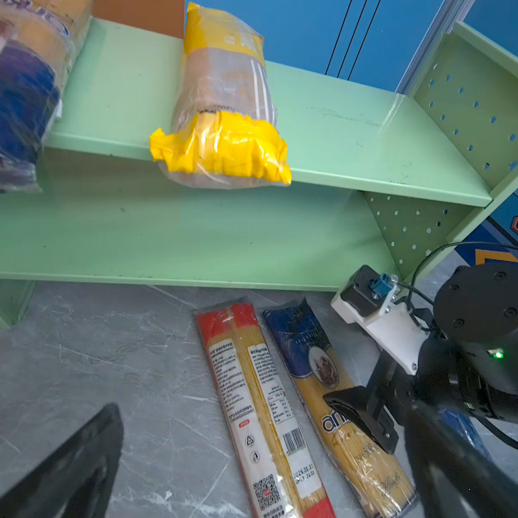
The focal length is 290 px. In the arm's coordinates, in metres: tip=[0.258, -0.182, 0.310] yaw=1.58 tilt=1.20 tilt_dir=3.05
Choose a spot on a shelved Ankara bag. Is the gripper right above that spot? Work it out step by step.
Shelved Ankara bag: at (225, 146)
Going straight down, the gripper lands at: (190, 496)
Offset right in the picture ≈ -0.025 m (measured parallel to the ground, though from here the point appears right of the landing spot)
Offset up in the picture ≈ 0.123 m
Picture right, in the arm's axes = (cos(yaw), sin(yaw)) = (cos(1.58), sin(1.58)) = (-0.009, 1.000)
Picture up, in the arm's axes = (-sin(yaw), cos(yaw)) = (-1.000, -0.009)
Move = offset right × picture right + offset up × picture up = -0.025 × (-0.009, 1.000) + 0.123 × (-1.000, -0.009) = (-0.123, -0.026) m
New position = tip + move = (0.258, -0.182) + (-0.123, -0.026) = (0.135, -0.208) m
Distance to move = √((-0.123)² + (-0.026)²) = 0.126 m
Lined up (within 0.02 m)? 0.126 ≥ 0.02, so no
